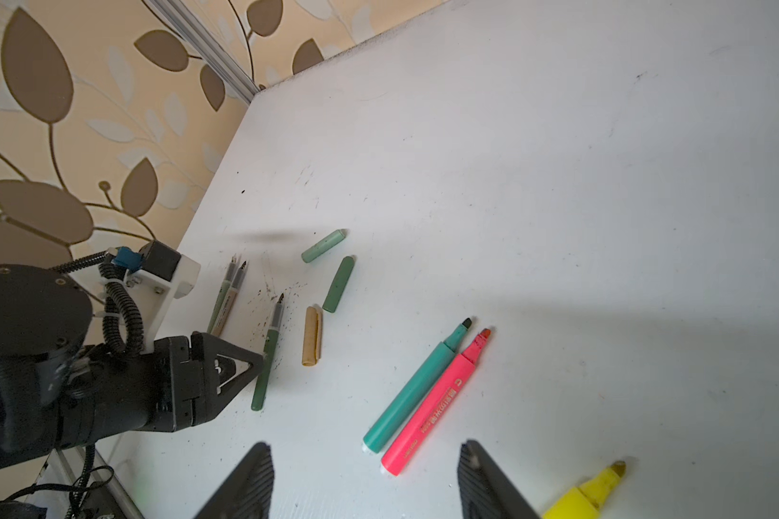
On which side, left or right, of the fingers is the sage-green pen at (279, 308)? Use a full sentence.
Relative to the end effector, the sage-green pen at (279, 308) falls on the left.

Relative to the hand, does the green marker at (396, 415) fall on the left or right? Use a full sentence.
To reach the green marker at (396, 415), the hand has to go right.

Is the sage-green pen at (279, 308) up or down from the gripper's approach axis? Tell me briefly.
It's down in the gripper's frame.

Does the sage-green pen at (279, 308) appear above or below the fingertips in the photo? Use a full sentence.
The sage-green pen at (279, 308) appears above the fingertips in the photo.

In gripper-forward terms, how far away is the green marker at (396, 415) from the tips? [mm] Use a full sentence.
The along-axis distance from the fingertips to the green marker at (396, 415) works out to 113 millimeters.

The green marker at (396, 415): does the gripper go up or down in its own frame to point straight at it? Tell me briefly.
Move the gripper down.

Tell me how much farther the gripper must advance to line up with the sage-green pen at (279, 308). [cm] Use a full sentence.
The forward distance from the fingertips along the approach axis to the sage-green pen at (279, 308) is 26.0 centimeters.

